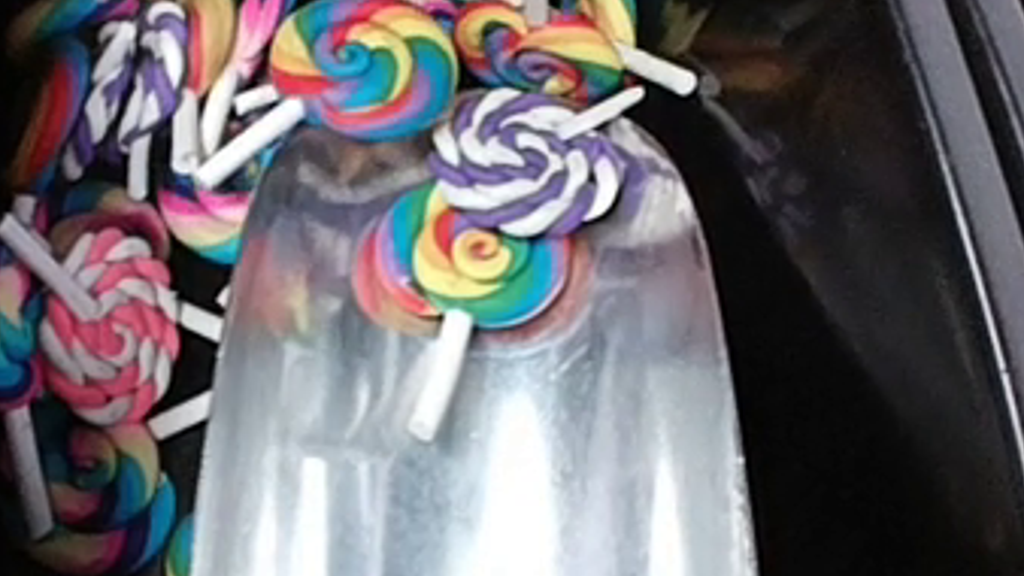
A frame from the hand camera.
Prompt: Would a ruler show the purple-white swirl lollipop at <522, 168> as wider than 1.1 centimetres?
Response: yes

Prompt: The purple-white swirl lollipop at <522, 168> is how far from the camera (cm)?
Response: Along the camera's viewing axis, the purple-white swirl lollipop at <522, 168> is 13.6 centimetres out.

